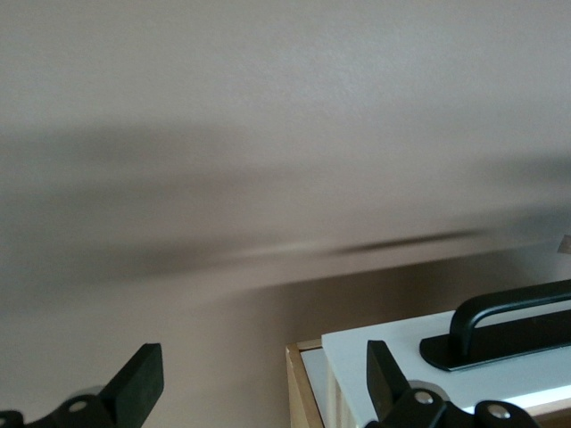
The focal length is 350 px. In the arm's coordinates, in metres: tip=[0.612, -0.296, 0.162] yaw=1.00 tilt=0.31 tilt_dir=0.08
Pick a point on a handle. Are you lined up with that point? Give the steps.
Handle: pixel (508, 322)
Where the gripper would land: (241, 226)
Gap right in the image ≈ 0.172 m
Gap up in the image ≈ -0.036 m
Image right, in the arm's axes = (cos(yaw), sin(yaw)) = (cos(1.00), sin(1.00)) = (0.540, 0.841)
Image up, in the arm's axes = (-sin(yaw), cos(yaw)) = (-0.841, 0.540)
Move = gap right · image right + gap up · image up = 0.172 · (0.540, 0.841) + (-0.036) · (-0.841, 0.540) = (0.123, 0.125) m
New position = tip + move = (0.612, -0.296) + (0.123, 0.125) = (0.735, -0.171) m
Length of the move = √(0.123² + 0.125²) = 0.175 m
Lined up (within 0.02 m)? 0.175 ≥ 0.02, so no
